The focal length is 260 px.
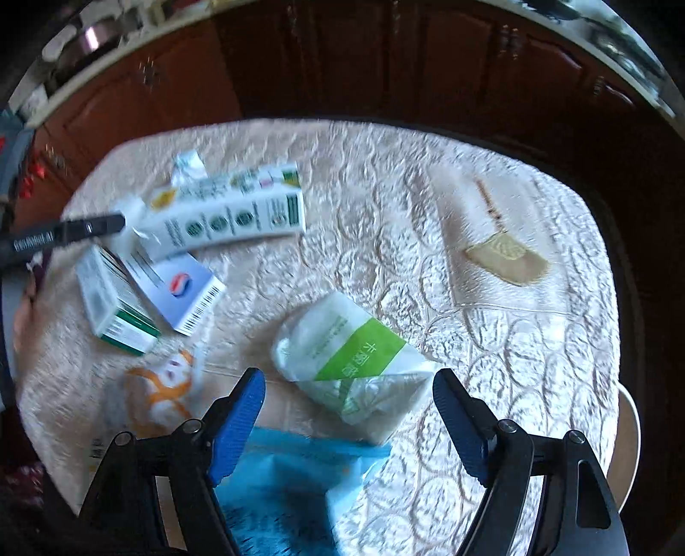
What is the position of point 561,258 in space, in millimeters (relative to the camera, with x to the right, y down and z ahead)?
(160, -34, 147)

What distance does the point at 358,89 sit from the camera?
0.817 meters

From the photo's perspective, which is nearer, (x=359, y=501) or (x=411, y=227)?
(x=359, y=501)

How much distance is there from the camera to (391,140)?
0.205m

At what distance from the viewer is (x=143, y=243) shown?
13.0 cm

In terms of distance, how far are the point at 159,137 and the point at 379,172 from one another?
356mm

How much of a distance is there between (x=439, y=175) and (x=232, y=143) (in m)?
0.210

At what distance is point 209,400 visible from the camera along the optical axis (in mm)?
124

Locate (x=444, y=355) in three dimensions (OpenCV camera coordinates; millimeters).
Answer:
(51, 27, 130)

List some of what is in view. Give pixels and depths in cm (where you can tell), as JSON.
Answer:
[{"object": "green band", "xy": [349, 364]}, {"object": "thin stem", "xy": [490, 205], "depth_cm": 16.9}, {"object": "green-edged box", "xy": [114, 302]}]

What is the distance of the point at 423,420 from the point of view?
4.59 inches

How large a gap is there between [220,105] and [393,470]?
4.329 ft

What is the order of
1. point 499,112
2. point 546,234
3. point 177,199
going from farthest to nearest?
point 499,112
point 546,234
point 177,199

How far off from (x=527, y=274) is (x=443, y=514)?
0.152m

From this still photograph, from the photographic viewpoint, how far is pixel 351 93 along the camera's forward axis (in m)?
0.843

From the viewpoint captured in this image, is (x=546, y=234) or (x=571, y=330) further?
(x=546, y=234)

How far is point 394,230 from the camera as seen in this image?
16.3cm

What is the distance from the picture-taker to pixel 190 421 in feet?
0.225
